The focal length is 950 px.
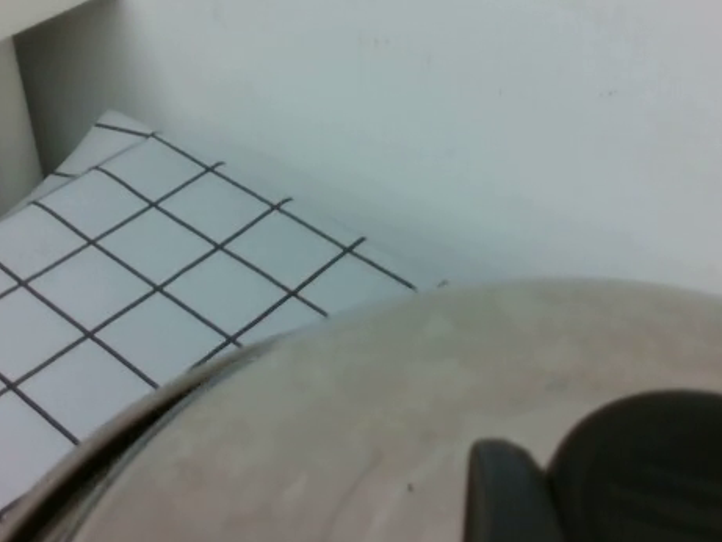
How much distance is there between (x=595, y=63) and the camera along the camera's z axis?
15.27 inches

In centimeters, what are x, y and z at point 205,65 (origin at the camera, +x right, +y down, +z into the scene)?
(-8.9, -11.8, 53.9)

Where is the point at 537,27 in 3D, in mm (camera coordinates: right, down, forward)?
(72, -100, 395)

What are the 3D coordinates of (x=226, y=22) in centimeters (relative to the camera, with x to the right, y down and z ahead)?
(-7.3, -13.5, 51.0)

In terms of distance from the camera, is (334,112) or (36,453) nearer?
(36,453)

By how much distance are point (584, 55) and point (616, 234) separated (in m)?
0.083

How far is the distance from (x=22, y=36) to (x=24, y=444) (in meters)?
0.398

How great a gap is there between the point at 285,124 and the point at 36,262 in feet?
0.529

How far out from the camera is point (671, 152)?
389 millimetres

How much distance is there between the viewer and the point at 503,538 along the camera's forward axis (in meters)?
0.093

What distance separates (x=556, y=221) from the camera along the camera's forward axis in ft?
1.446

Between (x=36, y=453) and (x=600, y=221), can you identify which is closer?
(x=36, y=453)

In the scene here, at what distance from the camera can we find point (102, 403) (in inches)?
14.11

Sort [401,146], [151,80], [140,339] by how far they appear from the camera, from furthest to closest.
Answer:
[151,80] → [401,146] → [140,339]

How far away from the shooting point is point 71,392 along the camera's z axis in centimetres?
36.2

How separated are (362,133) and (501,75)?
0.306 ft

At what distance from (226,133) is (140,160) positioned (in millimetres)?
69

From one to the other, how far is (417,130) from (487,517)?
1.245 feet

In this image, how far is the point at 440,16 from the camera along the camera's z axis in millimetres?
421

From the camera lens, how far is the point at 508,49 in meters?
0.409

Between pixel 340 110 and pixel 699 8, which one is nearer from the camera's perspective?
pixel 699 8

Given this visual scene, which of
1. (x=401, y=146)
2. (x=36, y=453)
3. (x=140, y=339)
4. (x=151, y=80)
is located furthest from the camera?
(x=151, y=80)

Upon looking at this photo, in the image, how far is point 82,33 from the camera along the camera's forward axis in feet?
1.972
